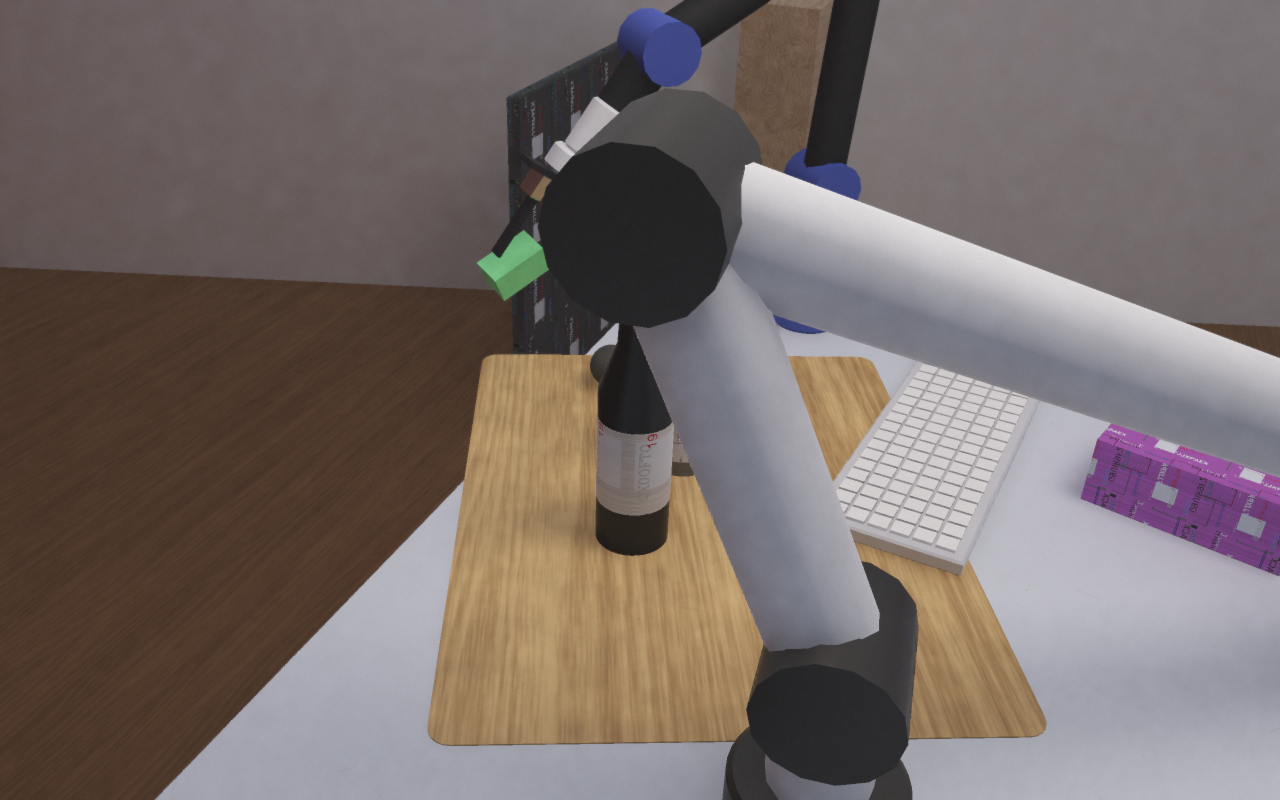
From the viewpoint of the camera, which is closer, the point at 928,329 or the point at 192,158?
the point at 928,329

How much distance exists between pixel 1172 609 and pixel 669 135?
62.4cm

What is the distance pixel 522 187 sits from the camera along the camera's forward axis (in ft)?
3.503

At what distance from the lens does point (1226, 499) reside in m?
0.912

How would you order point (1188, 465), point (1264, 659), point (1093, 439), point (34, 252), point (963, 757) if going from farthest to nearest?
point (34, 252) → point (1093, 439) → point (1188, 465) → point (1264, 659) → point (963, 757)

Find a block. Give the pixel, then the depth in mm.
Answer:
[514,266], 1092 mm

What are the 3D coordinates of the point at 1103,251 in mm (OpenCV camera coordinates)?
(1420, -455, 3429)

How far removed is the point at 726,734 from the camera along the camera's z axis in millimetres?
741

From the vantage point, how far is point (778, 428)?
54.0 cm

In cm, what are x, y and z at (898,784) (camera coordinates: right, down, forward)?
(15.4, 22.9, 66.7)

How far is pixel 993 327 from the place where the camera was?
1.818 ft

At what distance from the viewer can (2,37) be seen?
322.9 cm

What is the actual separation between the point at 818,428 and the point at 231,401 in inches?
87.25

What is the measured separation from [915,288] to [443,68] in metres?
2.921

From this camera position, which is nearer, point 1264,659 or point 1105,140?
point 1264,659

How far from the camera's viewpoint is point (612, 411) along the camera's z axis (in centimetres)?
84.1

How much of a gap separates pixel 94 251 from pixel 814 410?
3138 millimetres

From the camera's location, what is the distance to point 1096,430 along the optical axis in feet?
3.608
